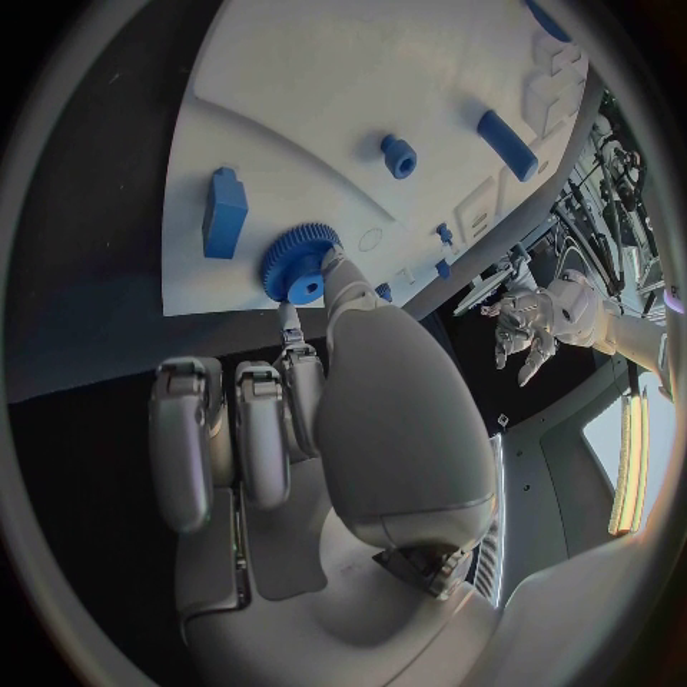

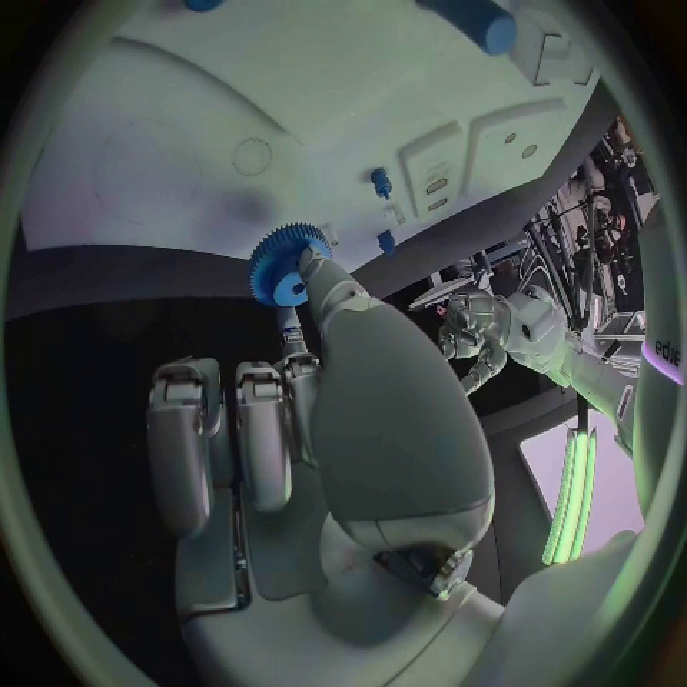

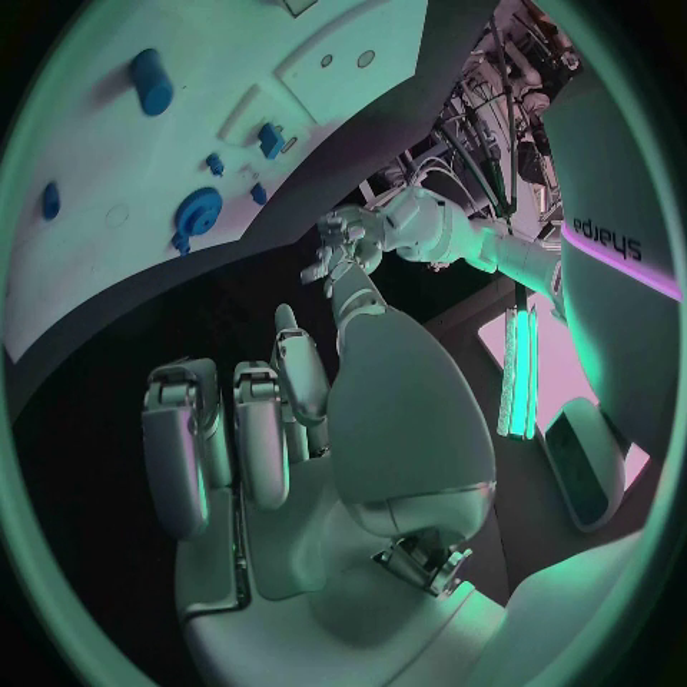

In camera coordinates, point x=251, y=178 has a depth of 20.6 centimetres.
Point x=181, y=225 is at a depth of 15.7 centimetres.
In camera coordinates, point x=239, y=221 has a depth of 28.2 centimetres.
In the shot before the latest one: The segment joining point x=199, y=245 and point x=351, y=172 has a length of 12.9 centimetres.
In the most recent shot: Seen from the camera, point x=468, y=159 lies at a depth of 43.5 centimetres.
